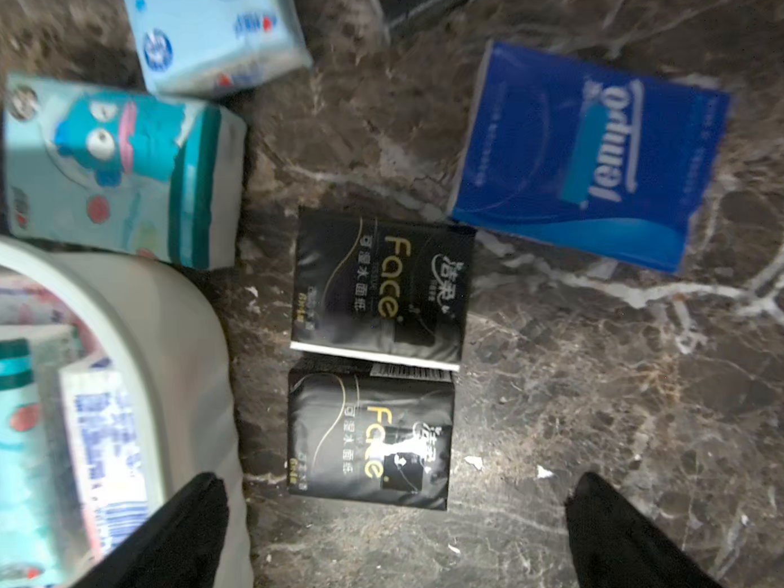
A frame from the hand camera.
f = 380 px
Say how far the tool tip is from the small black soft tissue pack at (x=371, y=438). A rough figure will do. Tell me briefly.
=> It measures 5 centimetres.
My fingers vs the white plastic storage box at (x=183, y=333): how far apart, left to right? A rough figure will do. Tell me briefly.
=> It comes to 7 centimetres left.
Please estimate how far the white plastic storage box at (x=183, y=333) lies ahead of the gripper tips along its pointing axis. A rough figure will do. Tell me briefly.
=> Still 4 centimetres.
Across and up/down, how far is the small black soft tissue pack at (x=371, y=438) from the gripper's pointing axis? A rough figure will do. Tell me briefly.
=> You'd move 1 centimetre left and 3 centimetres down.
